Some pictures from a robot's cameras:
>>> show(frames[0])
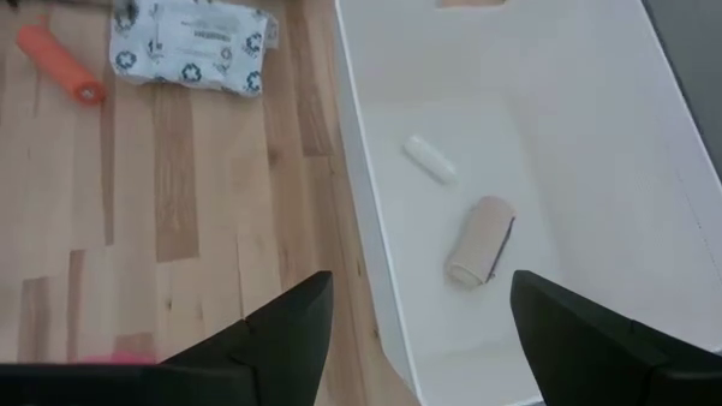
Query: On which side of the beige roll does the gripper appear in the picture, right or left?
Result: left
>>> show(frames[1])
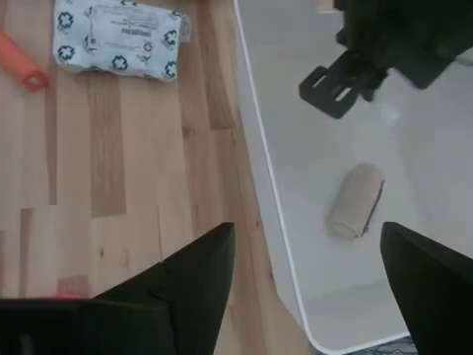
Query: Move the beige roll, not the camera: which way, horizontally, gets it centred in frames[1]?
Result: left
